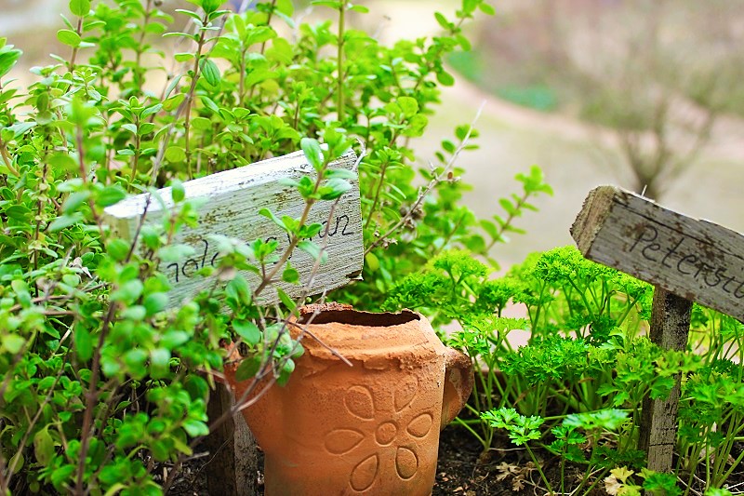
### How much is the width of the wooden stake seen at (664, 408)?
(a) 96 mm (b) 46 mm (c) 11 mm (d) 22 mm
(d)

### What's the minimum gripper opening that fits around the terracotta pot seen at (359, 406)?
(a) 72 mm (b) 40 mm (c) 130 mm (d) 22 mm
(c)

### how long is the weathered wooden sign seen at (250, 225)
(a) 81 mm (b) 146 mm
(b)

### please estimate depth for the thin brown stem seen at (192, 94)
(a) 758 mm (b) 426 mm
(a)

